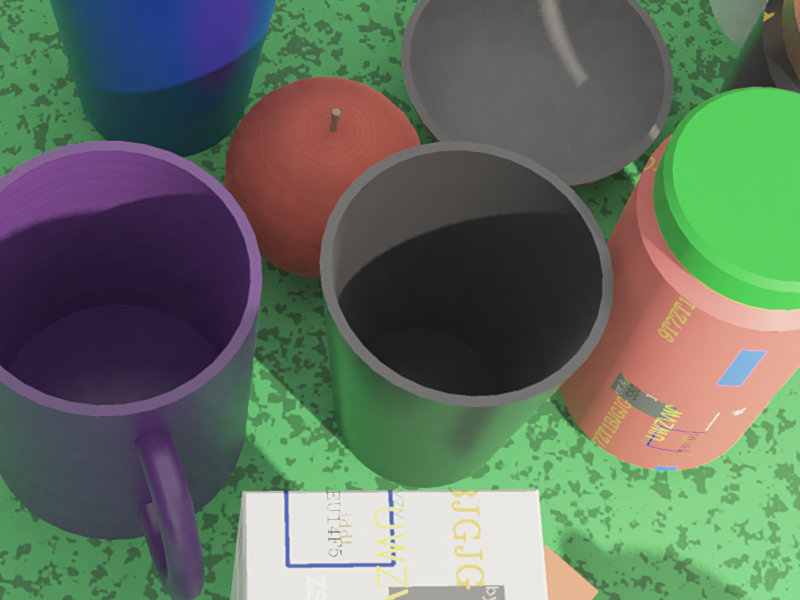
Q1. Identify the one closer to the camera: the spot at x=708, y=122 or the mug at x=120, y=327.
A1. the spot at x=708, y=122

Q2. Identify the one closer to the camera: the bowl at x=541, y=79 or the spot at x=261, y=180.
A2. the spot at x=261, y=180

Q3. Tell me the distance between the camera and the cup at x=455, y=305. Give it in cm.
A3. 55 cm

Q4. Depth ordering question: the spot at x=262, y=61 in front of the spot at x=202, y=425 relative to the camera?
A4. no

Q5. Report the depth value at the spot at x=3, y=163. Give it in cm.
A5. 57 cm

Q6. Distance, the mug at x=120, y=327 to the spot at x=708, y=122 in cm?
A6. 20 cm

